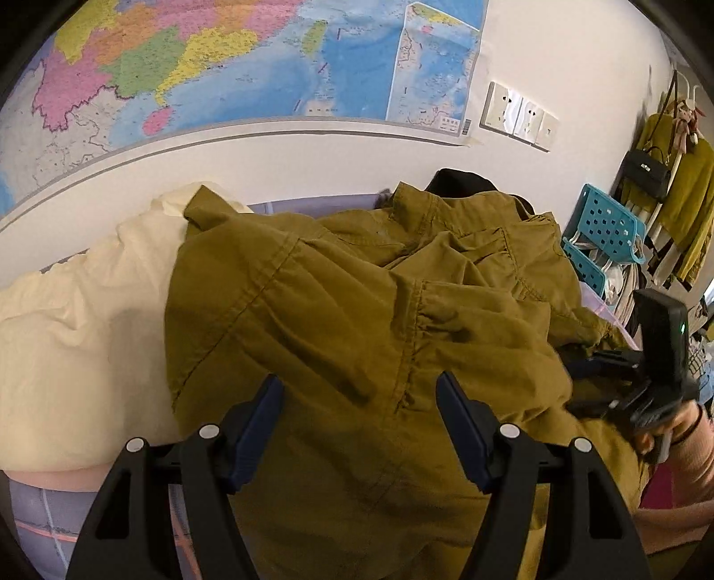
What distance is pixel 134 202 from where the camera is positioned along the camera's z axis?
0.722 feet

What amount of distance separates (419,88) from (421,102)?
0.020m

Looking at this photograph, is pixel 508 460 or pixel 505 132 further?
pixel 505 132

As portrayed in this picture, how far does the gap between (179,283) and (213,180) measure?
0.595 feet

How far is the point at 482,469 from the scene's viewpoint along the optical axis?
62 millimetres

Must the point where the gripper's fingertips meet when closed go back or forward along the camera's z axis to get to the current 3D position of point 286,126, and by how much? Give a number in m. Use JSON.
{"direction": "forward", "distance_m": 0.119}

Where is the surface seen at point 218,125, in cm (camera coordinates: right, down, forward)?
(-13.8, -18.2, 21.5)

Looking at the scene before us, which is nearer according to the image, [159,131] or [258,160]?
[159,131]

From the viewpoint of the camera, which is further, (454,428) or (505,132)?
(505,132)

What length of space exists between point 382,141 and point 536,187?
44.1cm

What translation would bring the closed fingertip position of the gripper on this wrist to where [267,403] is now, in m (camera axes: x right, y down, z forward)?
(-0.032, 0.003, -0.035)

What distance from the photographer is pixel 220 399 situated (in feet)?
0.385

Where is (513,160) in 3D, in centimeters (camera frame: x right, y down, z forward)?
(30.4, -27.3, 41.0)

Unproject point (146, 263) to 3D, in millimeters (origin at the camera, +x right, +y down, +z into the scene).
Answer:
(-139, -27, 146)

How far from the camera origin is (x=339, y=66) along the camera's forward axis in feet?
0.709

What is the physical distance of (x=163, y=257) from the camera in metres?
0.152

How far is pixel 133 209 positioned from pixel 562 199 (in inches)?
37.51

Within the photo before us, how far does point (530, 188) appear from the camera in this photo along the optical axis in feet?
1.627

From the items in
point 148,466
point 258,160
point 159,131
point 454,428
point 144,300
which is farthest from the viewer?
point 258,160

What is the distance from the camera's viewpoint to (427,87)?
0.266m

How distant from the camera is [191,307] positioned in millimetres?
132

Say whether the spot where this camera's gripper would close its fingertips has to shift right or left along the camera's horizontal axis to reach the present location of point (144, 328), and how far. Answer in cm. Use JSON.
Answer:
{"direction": "left", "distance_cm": 12.0}

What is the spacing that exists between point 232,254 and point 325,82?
0.227m

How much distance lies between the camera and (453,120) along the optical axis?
0.312 m

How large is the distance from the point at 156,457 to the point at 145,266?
13.5 cm

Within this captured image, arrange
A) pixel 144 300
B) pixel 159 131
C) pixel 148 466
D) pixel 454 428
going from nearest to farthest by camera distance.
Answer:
pixel 148 466 → pixel 454 428 → pixel 144 300 → pixel 159 131

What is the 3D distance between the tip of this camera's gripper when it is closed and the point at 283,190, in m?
0.262
